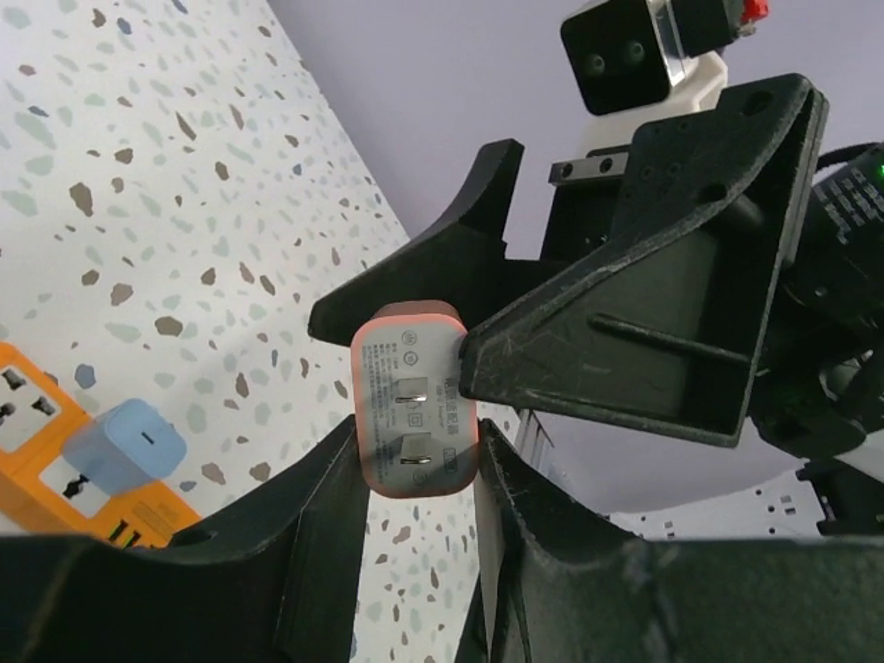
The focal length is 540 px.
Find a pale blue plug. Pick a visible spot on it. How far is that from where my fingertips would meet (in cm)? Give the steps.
Where the fingertips would meet: pixel (421, 425), depth ≈ 14.8 cm
Pale blue plug: pixel (130, 448), depth ≈ 26.4 cm
Forward = object depth − fingertip depth = 26.4 − 14.8 = 11.6 cm
Right of the fingertips ≈ -15.0 cm
Down from the fingertips ≈ 3.1 cm
Total distance = √(forward² + right² + down²) = √(11.6² + (-15.0)² + 3.1²) = 19.2 cm
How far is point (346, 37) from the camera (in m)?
0.679
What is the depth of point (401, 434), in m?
0.123
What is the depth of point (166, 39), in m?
0.487
